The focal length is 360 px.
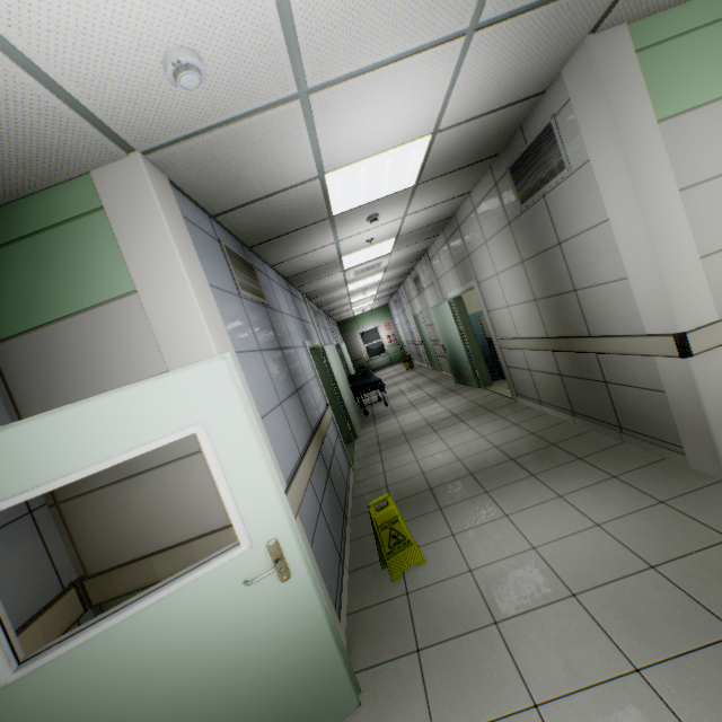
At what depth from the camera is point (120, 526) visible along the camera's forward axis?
215 cm

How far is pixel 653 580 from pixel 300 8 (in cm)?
343

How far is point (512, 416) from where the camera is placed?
5508 mm

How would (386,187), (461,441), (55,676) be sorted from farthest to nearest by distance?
(461,441) → (386,187) → (55,676)

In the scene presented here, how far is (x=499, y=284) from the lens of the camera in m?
5.22

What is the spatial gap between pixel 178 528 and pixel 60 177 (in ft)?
6.84

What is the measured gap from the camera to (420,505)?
3889 mm

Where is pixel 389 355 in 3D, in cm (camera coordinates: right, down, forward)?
(160, -28, 2011)

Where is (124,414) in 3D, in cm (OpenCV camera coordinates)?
(-109, 25, 166)

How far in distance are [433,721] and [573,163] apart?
3.90 metres

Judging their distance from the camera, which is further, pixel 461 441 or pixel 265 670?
pixel 461 441

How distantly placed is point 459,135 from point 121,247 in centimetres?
287

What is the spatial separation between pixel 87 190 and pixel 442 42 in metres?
2.18

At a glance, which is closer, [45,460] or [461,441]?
[45,460]

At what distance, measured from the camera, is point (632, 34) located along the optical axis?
249 cm

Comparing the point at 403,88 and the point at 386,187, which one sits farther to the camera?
the point at 386,187

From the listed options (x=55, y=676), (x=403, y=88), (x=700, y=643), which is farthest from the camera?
(x=403, y=88)

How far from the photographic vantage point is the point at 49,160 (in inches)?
72.2

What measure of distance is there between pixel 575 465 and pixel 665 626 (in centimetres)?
186

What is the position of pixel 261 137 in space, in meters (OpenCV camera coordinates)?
(-0.62, -1.40, 2.25)

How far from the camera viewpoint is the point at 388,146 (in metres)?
2.93

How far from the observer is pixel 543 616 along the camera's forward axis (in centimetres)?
212

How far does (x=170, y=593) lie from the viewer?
5.46 feet
